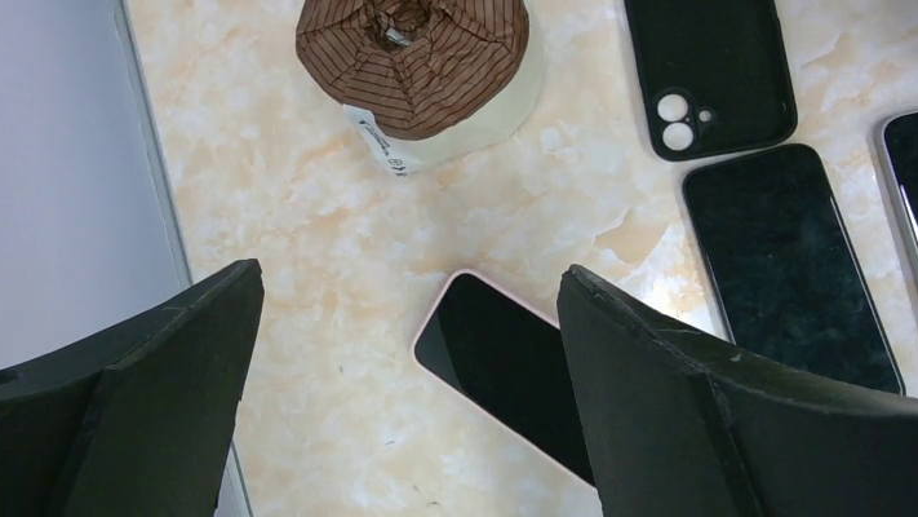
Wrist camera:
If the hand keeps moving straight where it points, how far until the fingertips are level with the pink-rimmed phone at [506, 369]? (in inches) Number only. 2.7
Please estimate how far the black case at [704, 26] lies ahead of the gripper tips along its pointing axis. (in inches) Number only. 8.4
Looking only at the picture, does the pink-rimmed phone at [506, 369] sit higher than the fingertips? no
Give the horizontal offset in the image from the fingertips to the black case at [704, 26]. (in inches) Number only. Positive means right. 7.0
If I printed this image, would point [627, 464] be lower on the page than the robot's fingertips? yes
